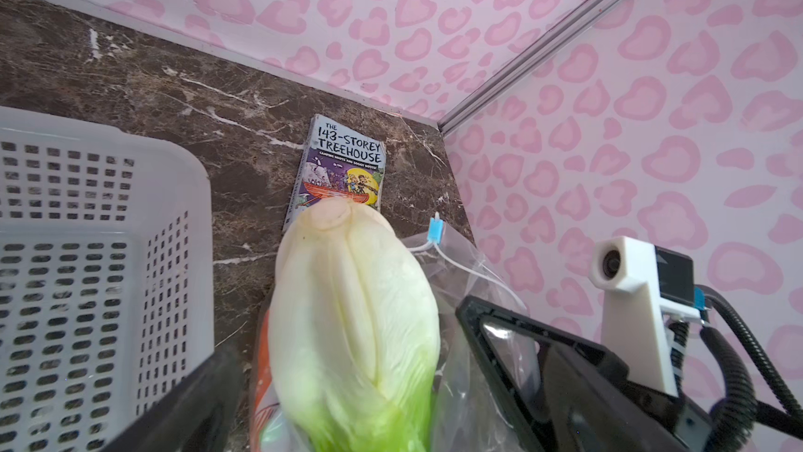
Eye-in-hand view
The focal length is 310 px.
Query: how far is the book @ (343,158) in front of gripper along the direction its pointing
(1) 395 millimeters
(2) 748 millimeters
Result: 1
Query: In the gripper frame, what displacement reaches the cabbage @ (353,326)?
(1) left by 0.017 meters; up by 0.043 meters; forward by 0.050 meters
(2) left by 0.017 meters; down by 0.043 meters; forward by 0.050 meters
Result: 2
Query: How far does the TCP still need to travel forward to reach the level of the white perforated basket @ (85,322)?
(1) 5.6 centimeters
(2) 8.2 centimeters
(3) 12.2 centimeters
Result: 3
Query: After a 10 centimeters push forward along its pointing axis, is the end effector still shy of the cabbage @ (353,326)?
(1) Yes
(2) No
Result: 2
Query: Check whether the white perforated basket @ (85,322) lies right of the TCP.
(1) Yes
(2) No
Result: 2
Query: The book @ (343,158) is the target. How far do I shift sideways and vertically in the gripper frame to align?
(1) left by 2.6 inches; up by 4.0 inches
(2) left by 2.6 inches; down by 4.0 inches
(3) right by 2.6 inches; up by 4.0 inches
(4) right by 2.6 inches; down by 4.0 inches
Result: 2
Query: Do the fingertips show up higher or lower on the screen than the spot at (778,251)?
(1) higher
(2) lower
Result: 2
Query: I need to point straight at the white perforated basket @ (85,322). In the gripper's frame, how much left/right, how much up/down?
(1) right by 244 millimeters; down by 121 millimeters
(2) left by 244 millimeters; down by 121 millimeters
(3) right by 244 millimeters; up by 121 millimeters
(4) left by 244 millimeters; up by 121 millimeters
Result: 2
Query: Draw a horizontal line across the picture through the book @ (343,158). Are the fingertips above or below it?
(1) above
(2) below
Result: 2
